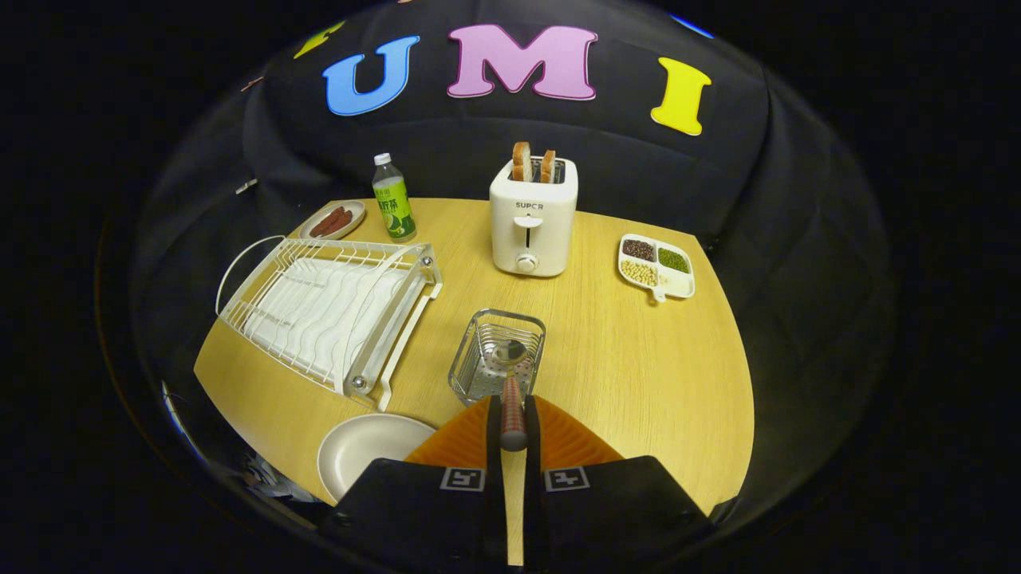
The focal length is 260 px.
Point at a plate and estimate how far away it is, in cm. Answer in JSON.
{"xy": [377, 435], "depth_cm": 22.8}
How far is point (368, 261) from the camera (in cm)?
43.2
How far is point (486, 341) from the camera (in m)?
0.291
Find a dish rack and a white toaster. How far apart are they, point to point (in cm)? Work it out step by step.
Dish rack: pixel (321, 308), depth ≈ 35.0 cm
White toaster: pixel (530, 204), depth ≈ 31.9 cm
Difference across the image ≈ 38.2 cm
Depth difference = 35.0 - 31.9 = 3.1 cm
Straight-line distance = √(difference across the image² + depth difference²) = √(38.2² + 3.1²) = 38.3 cm
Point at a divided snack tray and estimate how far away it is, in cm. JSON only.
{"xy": [672, 281], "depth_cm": 41.0}
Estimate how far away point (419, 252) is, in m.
0.342
